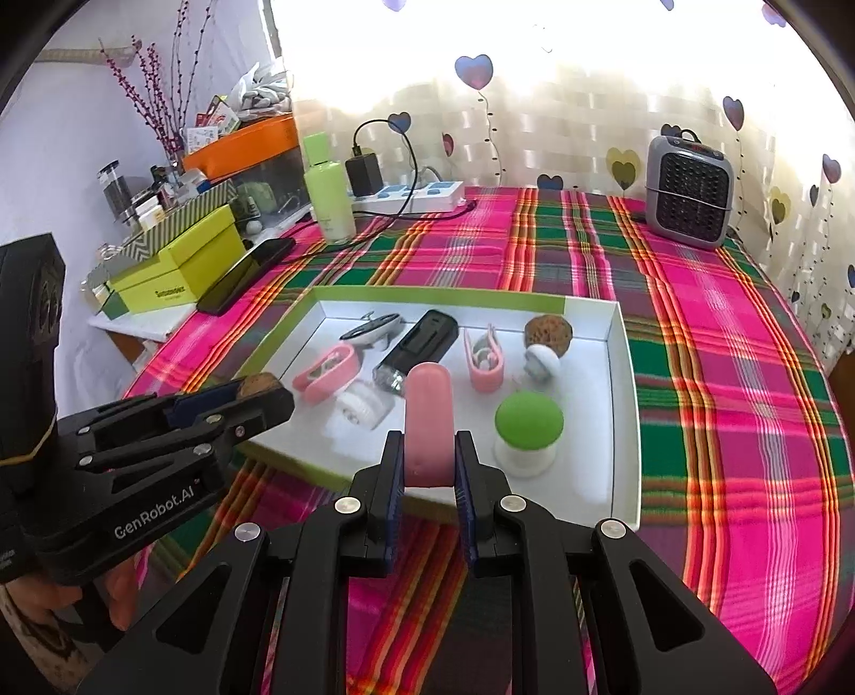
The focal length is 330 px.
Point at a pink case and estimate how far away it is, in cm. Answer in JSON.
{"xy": [428, 409], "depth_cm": 11.8}
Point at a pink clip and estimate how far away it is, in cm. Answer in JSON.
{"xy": [336, 368], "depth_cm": 21.4}
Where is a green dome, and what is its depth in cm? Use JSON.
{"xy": [529, 421], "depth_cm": 14.7}
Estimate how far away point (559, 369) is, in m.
0.18
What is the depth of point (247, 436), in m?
0.12
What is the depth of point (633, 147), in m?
0.37
